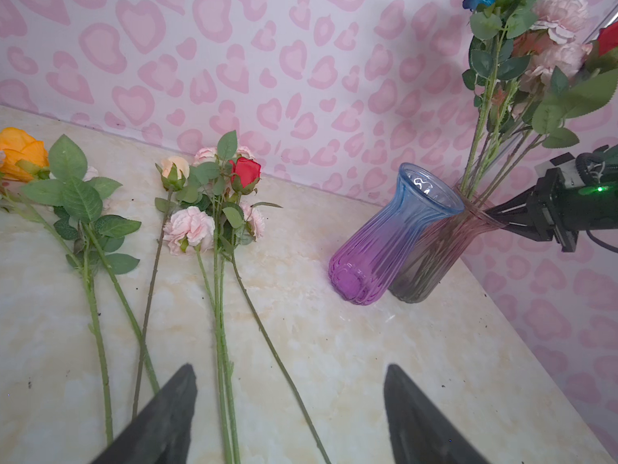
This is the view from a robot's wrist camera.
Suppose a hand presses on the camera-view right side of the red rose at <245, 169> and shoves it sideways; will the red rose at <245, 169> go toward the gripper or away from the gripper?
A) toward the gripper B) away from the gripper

B

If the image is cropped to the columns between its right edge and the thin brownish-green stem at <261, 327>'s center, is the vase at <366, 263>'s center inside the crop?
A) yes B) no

A

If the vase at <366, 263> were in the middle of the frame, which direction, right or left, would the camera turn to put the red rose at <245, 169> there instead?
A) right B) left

B

